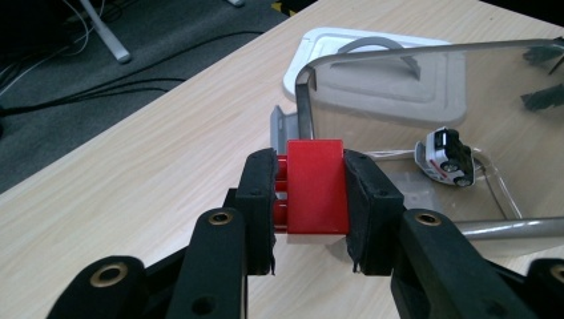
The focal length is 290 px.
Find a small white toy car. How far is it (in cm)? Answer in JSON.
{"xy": [443, 156], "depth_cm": 26.9}
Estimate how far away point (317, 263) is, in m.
0.279
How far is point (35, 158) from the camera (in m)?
1.210
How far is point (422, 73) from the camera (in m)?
0.262
